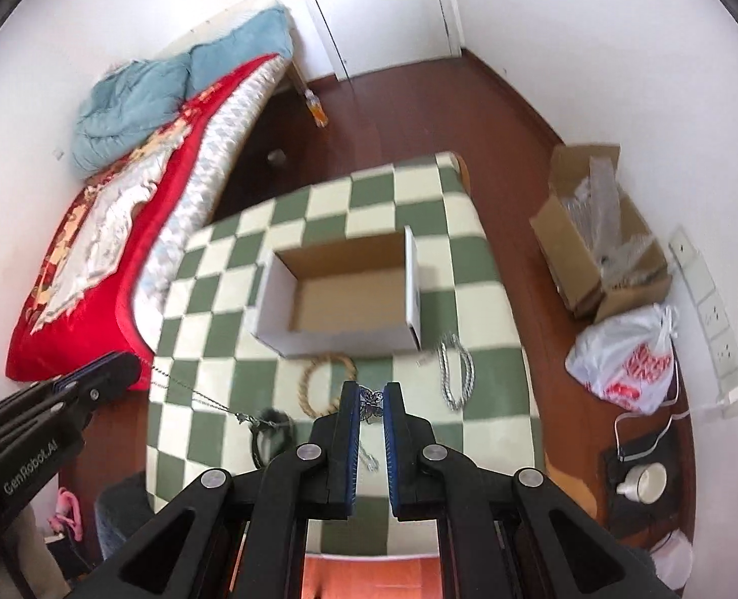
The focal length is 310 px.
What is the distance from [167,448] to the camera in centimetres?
35.8

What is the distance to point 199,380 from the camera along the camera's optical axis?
0.40 meters

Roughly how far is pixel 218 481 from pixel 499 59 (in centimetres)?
185.8

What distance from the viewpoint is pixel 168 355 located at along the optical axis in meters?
0.44

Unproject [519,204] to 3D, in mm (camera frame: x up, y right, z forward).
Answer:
(320, 496, 912)

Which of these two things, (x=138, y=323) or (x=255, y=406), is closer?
(x=255, y=406)

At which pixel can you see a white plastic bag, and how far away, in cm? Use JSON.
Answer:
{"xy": [625, 363], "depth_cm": 47.0}

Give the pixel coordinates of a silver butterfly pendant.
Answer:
[371, 405]

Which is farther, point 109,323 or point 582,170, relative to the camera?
point 582,170

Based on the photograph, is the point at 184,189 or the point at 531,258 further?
the point at 531,258

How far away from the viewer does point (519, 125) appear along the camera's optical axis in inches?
43.81

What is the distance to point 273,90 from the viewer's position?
120.4 cm

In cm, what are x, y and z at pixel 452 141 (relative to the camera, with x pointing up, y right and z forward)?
(66.2, 34.7, 114.9)

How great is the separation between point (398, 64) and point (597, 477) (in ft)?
8.03

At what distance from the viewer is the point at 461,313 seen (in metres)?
0.34

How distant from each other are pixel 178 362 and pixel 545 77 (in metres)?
1.43

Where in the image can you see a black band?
(268, 436)

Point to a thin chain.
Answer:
(205,398)

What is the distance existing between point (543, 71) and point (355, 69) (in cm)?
143.0

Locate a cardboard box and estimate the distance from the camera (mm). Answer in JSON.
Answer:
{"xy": [600, 252], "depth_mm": 662}

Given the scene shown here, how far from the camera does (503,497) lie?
60mm

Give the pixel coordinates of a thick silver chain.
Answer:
[456,373]

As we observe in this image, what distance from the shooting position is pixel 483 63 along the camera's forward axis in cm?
138.9
